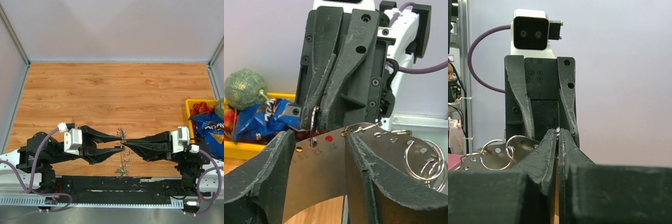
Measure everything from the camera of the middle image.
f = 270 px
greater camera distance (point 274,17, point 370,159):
point 274,17
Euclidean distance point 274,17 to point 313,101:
63.2 centimeters
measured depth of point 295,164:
14.7 centimeters
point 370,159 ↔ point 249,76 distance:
68.3 centimeters
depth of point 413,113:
84.5 centimeters
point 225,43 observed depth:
77.5 centimeters
